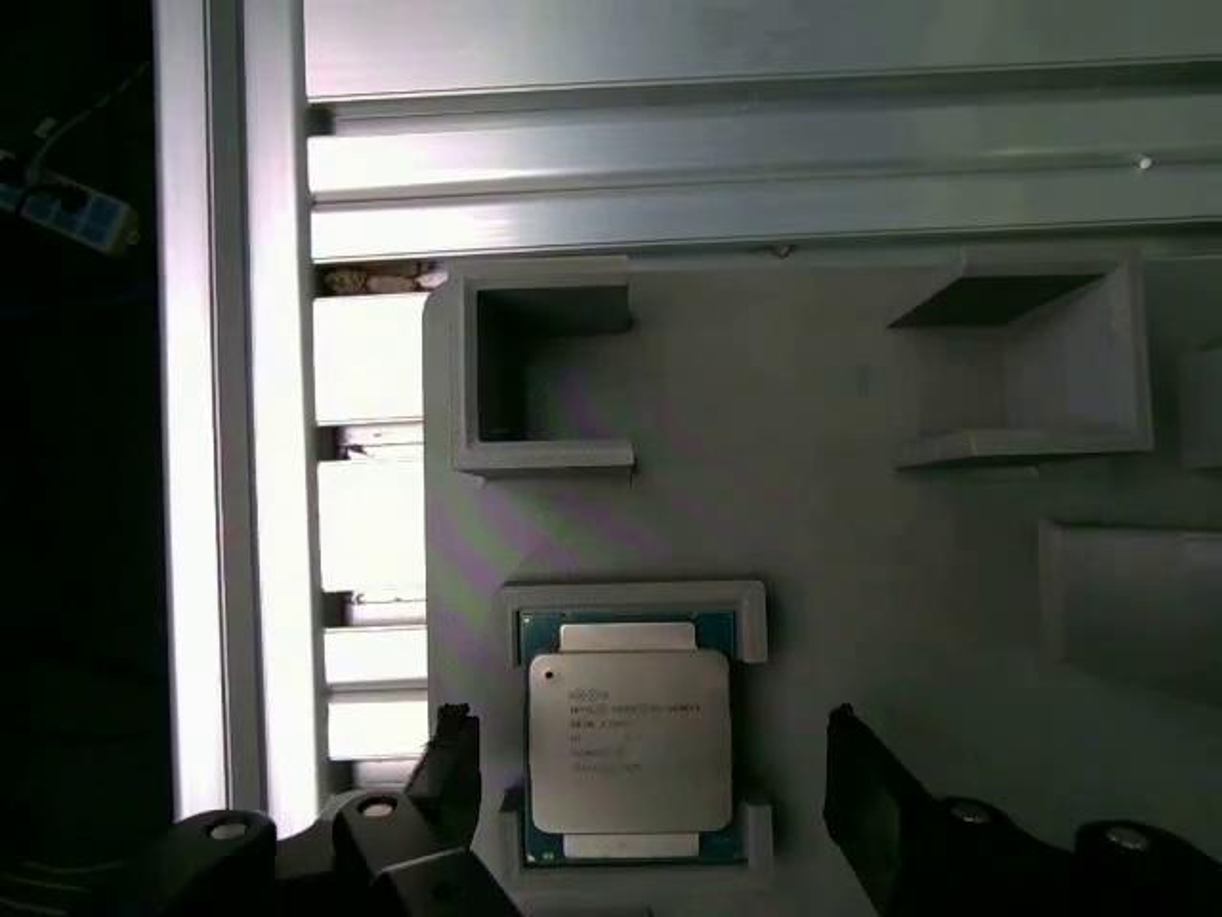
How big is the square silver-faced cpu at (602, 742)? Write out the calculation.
True span ≈ 4.1 cm
Edges: (529, 745), (729, 739)
Span in pixels = √((729 - 529)² + (745 - 739)²) = 200 px
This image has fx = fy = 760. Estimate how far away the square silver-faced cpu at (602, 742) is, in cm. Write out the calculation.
Depth = focal length × true span / span in pixels = 760 × 4.1 / 200 = 15.6 cm
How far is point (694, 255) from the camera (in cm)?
18.3
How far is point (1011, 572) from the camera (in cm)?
17.1
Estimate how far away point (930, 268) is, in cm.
17.5
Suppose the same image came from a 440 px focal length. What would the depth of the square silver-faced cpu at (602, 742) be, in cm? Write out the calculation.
Depth = focal length × true span / span in pixels = 440 × 4.1 / 200 = 9.0 cm
